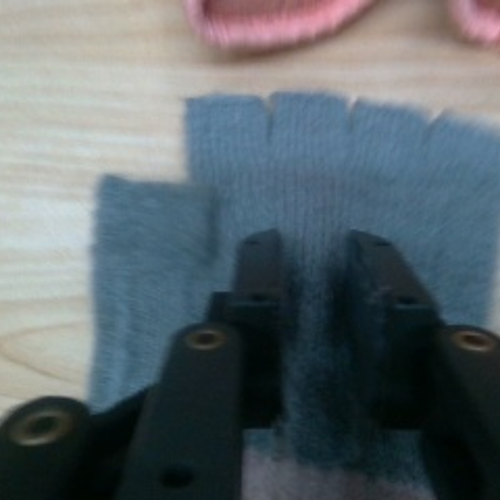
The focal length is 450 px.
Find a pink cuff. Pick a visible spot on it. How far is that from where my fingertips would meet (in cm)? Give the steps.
Where the fingertips would meet: pixel (303, 276), depth: about 11.2 cm
Pink cuff: pixel (292, 23), depth: about 14.7 cm
Forward = object depth - fingertip depth = 14.7 - 11.2 = 3.5 cm
Right of the fingertips: about -0.1 cm
Down from the fingertips: about -8.0 cm
Straight-line distance = sqrt(forward^2 + right^2 + down^2) = sqrt(3.5^2 + (-0.1)^2 + (-8.0)^2) = 8.7 cm
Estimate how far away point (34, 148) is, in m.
0.15
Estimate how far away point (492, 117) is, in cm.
14.0
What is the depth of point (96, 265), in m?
0.10
